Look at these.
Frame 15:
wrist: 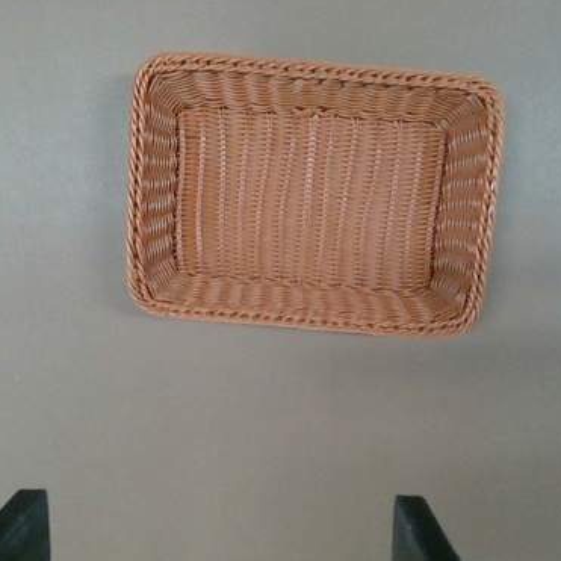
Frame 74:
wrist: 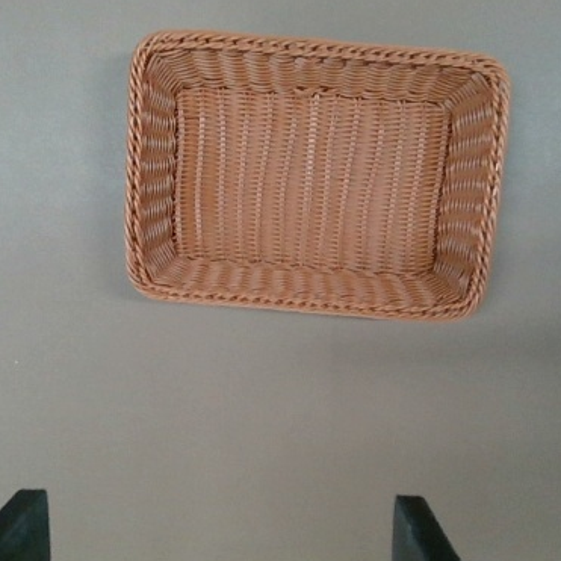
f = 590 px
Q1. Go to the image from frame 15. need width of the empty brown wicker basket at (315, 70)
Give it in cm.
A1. 24.5

